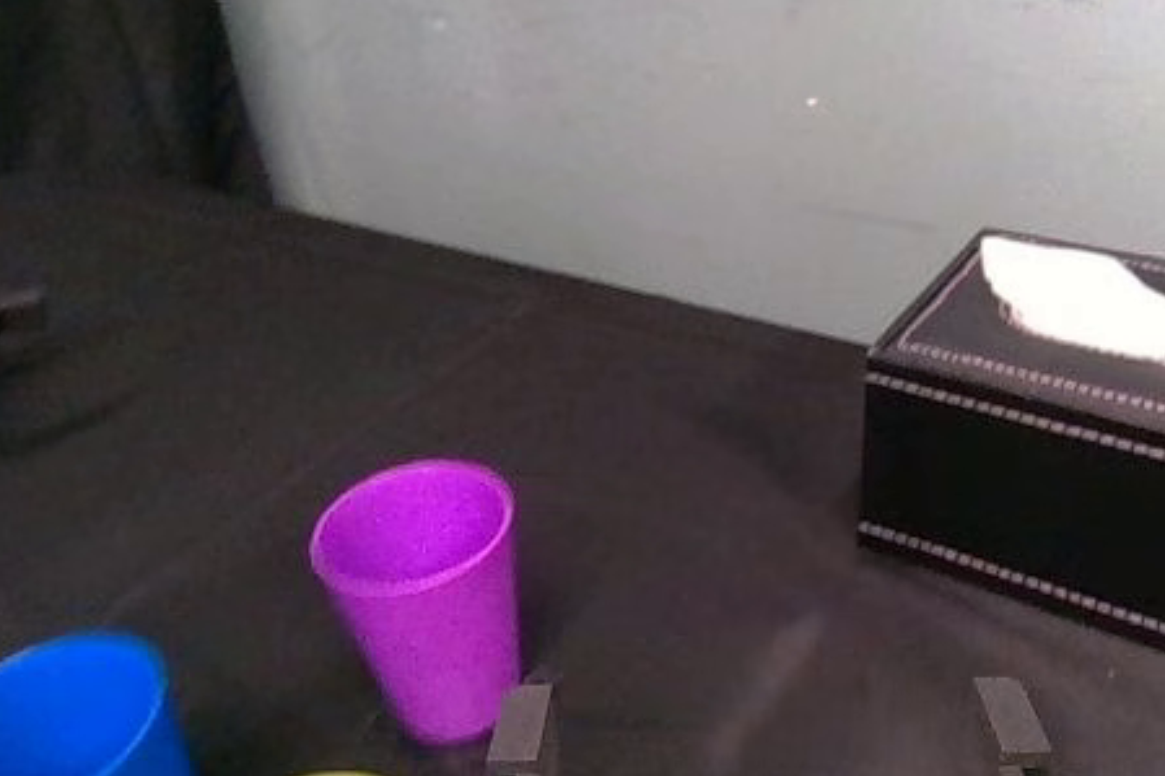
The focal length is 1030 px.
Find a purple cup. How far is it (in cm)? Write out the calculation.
Position in the image: (413, 548)
Endpoints: (408, 466), (419, 738)
Size in the image = sqrt((419 - 408)^2 + (738 - 466)^2) = 272 px
Physical size ≈ 9.4 cm
Distance = focal length * physical size / size in the image = 1030 * 9.4 / 272 = 35.6 cm
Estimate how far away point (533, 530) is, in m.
0.451
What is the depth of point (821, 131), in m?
0.814
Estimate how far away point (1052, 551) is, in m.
0.379
